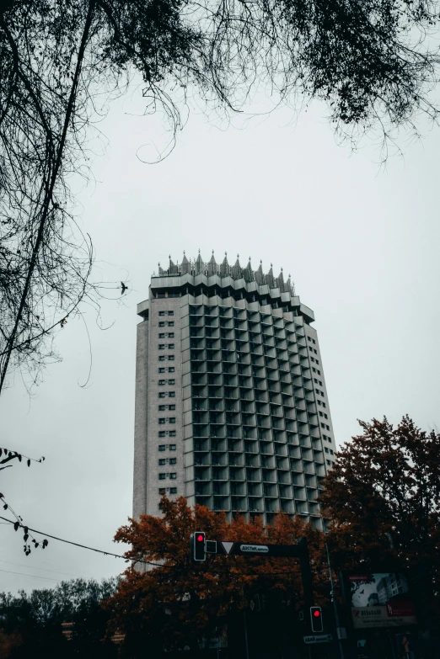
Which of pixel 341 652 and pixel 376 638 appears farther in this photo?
pixel 376 638

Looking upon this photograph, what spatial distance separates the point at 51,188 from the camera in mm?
3422

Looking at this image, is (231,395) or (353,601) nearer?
(353,601)

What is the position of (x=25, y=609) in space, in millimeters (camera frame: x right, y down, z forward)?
(-32849, 47457, 79000)

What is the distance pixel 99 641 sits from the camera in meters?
33.2

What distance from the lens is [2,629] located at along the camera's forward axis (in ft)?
203

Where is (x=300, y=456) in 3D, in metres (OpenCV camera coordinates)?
(13.31, 21.04, 77.25)

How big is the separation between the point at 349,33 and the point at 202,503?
225ft

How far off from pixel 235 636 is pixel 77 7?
4409cm

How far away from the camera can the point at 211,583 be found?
28922 millimetres

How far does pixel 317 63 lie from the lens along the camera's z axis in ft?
10.9

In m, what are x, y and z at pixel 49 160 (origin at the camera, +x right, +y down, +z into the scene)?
(-1.25, -1.24, 3.42)

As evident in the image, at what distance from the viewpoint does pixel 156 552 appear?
30297 mm

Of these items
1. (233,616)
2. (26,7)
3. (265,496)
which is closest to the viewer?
(26,7)

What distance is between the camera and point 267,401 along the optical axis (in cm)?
7812

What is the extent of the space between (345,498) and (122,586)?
15966 mm

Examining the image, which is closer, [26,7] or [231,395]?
[26,7]

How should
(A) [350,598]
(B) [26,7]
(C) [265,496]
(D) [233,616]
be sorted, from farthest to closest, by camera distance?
(C) [265,496], (D) [233,616], (A) [350,598], (B) [26,7]

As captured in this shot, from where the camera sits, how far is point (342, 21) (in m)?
3.11

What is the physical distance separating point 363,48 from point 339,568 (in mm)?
27907

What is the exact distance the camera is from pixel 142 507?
6750 centimetres

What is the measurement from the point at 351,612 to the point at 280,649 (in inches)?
814

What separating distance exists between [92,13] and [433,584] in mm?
27245
